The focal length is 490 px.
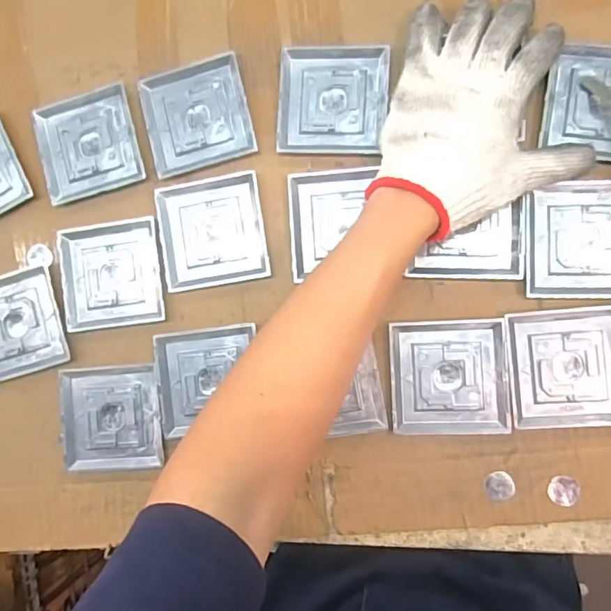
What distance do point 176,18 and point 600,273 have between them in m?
0.414

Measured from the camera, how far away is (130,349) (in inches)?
17.20

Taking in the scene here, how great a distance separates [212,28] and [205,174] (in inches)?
5.08

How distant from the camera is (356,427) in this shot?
406 mm

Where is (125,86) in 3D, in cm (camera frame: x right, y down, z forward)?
(-15.9, -19.4, 43.6)

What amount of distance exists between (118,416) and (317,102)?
1.052 ft

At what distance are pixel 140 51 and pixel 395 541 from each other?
47.3 cm

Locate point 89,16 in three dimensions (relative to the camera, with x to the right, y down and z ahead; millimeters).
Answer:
(-193, -259, 442)

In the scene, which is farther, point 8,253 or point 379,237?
point 8,253

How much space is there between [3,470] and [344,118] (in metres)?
0.438

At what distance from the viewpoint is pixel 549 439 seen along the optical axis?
38.6cm

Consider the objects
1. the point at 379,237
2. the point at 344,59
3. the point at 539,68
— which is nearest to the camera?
the point at 379,237

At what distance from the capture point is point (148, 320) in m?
0.432

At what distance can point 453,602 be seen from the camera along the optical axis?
410mm

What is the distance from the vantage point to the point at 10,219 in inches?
17.73

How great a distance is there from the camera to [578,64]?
0.389 metres

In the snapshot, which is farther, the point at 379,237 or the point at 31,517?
the point at 31,517

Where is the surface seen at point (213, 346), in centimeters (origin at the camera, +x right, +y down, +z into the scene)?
(-7.9, 3.5, 42.3)

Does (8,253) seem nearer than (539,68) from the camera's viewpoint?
No

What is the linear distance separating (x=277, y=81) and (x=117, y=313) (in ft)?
0.799

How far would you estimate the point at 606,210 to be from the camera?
381 millimetres

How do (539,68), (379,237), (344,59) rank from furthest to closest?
(344,59) → (539,68) → (379,237)

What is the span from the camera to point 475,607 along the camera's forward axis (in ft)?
1.345
